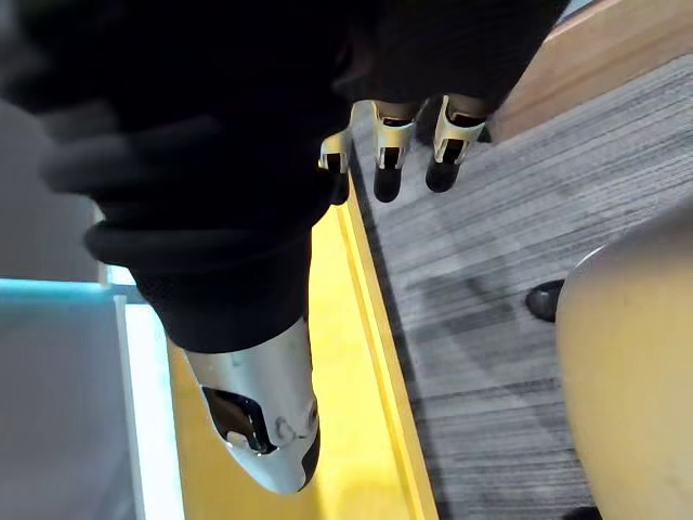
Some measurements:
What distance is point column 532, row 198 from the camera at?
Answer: ~55.7 centimetres
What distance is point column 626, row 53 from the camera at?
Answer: ~44.2 centimetres
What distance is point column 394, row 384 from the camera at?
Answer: ~44.4 centimetres
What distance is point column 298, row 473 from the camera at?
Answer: ~8.6 centimetres
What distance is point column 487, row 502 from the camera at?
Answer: ~55.0 centimetres
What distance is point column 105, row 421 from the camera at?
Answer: ~80.4 centimetres
